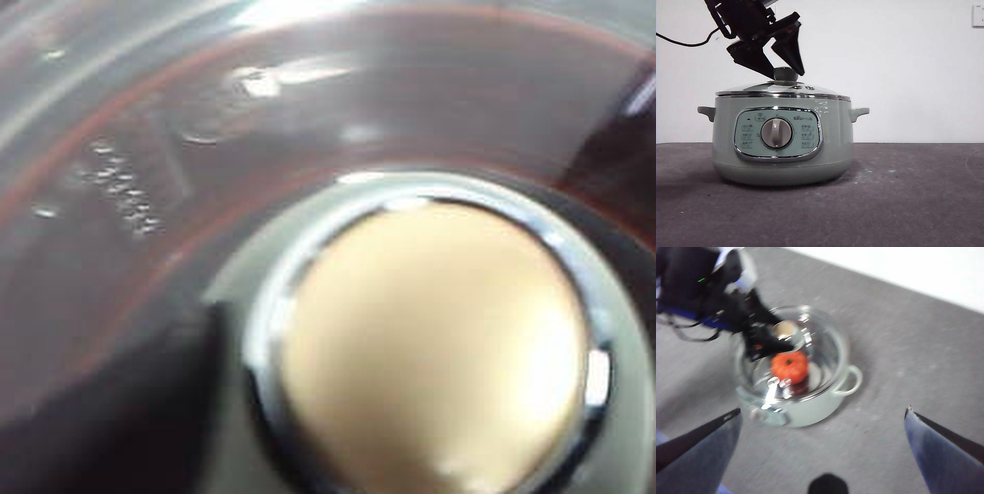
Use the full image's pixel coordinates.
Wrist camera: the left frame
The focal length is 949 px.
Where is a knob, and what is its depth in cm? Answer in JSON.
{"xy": [436, 356], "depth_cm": 12.2}
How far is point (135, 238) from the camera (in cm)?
20.5
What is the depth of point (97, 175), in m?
0.200
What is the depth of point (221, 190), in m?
0.213
